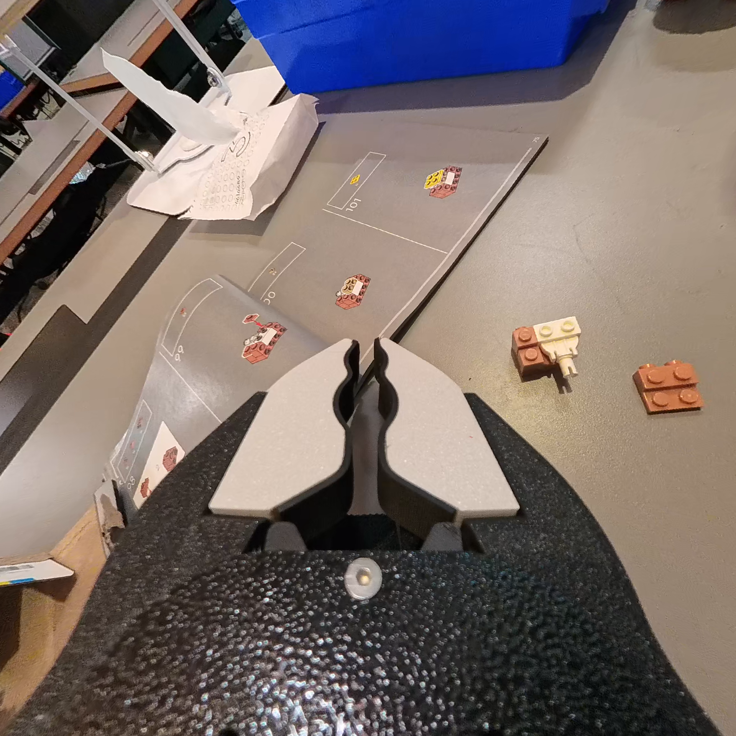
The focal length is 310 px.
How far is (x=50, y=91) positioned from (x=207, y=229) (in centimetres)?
404.1

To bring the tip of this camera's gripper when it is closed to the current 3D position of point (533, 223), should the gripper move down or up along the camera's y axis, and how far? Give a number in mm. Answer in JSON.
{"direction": "up", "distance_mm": 68}

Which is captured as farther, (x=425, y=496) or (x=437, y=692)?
(x=425, y=496)

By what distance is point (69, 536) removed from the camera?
8.08 inches

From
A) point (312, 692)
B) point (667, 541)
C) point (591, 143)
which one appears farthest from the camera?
point (591, 143)

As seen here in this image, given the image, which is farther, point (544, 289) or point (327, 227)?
point (327, 227)

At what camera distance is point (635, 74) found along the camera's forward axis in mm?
178

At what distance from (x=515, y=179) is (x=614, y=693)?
0.21m

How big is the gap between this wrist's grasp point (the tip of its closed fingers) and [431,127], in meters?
0.19

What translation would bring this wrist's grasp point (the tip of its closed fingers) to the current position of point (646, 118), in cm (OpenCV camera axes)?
(15.0, -12.2, 2.2)

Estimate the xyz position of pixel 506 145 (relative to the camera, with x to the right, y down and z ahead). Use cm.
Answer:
(8.6, -13.9, 19.3)

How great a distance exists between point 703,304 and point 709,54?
154 mm

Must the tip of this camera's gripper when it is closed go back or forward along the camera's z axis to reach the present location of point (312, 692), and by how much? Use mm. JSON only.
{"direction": "back", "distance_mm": 104}

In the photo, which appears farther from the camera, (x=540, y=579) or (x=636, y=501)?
(x=636, y=501)

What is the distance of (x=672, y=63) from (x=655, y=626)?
0.895 ft

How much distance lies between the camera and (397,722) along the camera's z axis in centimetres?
3.6

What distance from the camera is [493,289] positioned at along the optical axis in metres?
0.16

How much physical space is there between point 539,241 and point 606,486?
12.1 centimetres

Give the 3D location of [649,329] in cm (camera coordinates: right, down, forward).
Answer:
(11.8, -1.6, 12.9)

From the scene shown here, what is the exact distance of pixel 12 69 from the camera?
134.7 centimetres

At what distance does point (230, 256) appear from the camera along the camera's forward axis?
26.4cm

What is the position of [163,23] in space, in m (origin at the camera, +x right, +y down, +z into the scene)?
(-0.758, -1.274, 1.142)

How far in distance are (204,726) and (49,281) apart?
345.8cm

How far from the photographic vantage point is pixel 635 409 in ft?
0.40

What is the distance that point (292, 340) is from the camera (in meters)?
0.15

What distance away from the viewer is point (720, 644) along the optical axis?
9.2cm

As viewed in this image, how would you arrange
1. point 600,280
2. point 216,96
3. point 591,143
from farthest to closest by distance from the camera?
point 216,96
point 591,143
point 600,280
